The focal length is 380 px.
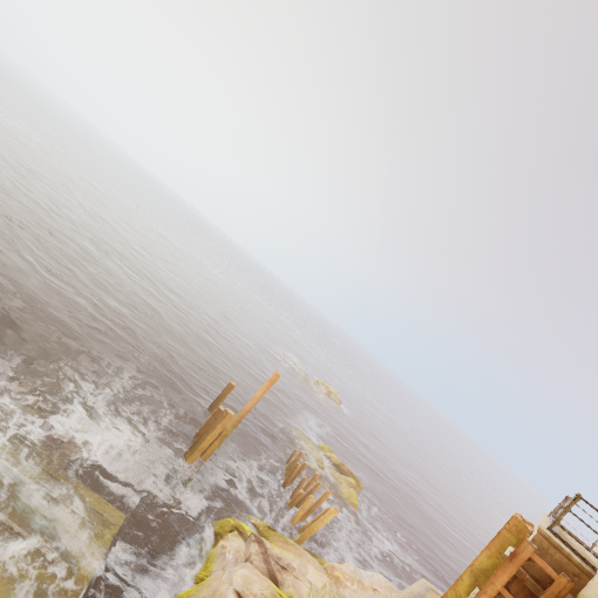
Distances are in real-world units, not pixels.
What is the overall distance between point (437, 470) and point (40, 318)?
73.4 metres

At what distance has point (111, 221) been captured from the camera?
53555 mm

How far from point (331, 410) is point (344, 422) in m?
2.27

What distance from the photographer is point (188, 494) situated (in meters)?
15.6

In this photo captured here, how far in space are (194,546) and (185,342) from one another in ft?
66.2

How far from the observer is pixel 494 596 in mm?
7604

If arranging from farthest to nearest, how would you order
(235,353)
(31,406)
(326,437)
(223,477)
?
(235,353) → (326,437) → (223,477) → (31,406)

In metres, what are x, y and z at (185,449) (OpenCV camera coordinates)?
(-5.38, 7.16, 17.59)

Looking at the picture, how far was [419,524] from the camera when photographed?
115 feet

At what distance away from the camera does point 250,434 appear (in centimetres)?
2511

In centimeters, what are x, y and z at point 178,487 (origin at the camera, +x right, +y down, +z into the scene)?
(-504, 787, 1550)

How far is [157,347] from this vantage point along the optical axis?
26279 mm

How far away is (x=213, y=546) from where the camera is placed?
41.0ft

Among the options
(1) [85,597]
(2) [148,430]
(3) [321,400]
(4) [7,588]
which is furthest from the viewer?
(3) [321,400]

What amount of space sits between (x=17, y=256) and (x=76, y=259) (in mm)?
7047

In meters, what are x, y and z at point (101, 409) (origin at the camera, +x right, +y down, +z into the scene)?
(-8.27, 4.65, 15.35)

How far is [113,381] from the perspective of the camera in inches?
731

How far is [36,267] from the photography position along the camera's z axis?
76.2ft

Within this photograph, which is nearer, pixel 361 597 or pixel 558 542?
pixel 558 542

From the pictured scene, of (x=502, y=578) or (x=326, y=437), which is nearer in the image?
(x=502, y=578)

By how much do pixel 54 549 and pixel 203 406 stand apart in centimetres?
1467

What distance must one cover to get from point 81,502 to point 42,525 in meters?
1.45
